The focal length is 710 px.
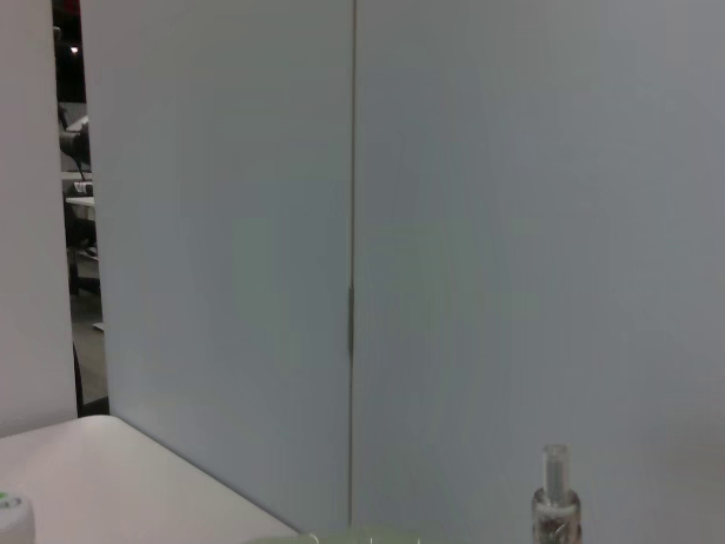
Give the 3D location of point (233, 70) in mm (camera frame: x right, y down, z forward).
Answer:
(-96, -150, 535)

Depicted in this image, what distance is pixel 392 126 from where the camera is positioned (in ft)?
1.402

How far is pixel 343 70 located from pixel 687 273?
0.244 metres

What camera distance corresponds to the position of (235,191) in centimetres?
55.5

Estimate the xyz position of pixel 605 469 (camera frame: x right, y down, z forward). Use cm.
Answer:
(12.0, 9.8, 35.4)

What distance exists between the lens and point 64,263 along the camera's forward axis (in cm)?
74.4

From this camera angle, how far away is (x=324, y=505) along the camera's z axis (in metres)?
0.529

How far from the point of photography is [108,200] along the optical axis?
0.724 metres

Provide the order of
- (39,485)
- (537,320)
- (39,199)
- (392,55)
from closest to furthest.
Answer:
(537,320) < (392,55) < (39,485) < (39,199)

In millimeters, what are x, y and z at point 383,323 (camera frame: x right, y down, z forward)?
(13, 33, 457)

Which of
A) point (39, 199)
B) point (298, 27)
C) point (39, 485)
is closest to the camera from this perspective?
point (298, 27)

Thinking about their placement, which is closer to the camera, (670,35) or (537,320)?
(670,35)

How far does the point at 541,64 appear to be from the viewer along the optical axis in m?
0.351

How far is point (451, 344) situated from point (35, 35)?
524mm

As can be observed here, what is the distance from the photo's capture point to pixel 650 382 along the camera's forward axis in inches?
13.02

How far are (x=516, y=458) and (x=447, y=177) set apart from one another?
0.161m

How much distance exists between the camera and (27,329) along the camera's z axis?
2.392 feet

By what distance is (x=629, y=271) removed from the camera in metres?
0.332

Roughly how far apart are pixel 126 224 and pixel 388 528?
40.6 cm

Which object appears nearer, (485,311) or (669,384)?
(669,384)

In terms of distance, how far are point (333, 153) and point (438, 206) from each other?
0.094 metres

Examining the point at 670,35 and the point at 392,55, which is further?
the point at 392,55

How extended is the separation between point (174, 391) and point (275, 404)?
163 millimetres
